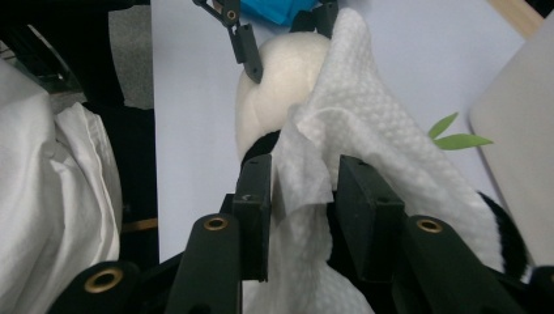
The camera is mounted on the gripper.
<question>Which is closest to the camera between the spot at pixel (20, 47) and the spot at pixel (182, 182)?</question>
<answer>spot at pixel (182, 182)</answer>
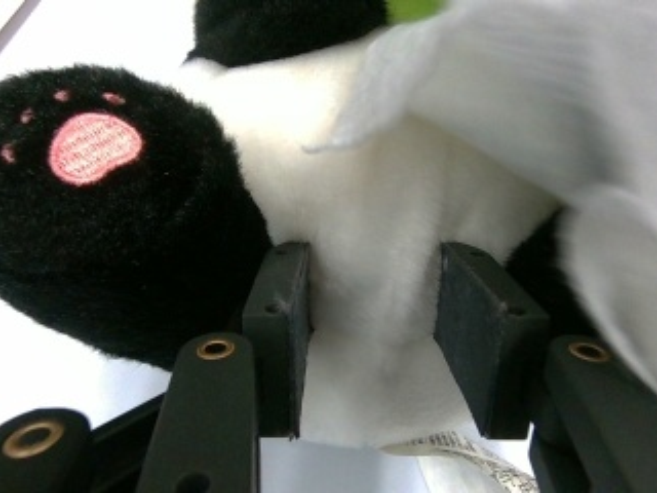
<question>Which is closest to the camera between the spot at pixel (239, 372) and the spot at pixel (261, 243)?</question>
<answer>spot at pixel (239, 372)</answer>
